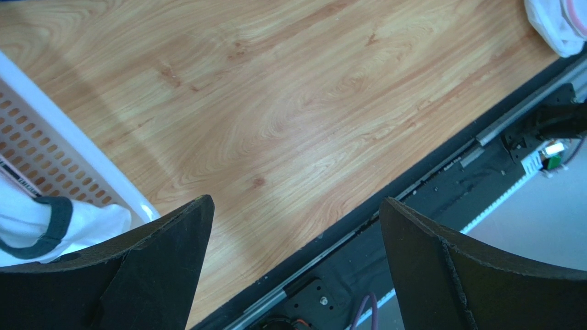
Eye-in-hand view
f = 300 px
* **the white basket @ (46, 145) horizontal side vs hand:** left
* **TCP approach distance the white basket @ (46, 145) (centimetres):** 13.6
